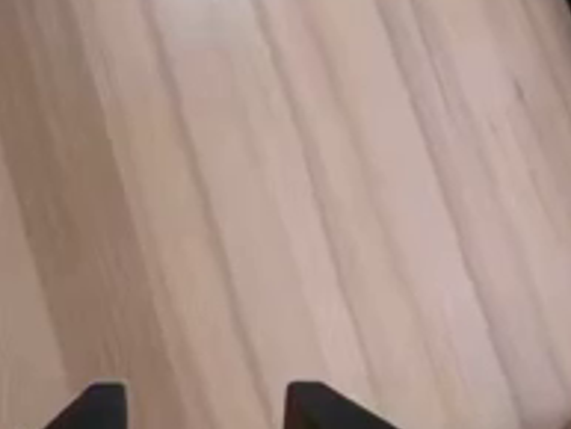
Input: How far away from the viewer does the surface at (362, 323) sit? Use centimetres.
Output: around 24.3 cm
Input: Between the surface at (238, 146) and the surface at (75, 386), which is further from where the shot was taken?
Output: the surface at (238, 146)
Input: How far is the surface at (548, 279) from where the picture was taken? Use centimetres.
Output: around 31.2 cm
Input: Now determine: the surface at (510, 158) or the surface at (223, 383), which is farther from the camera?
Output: the surface at (510, 158)
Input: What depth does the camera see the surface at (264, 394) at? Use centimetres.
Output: around 21.0 cm
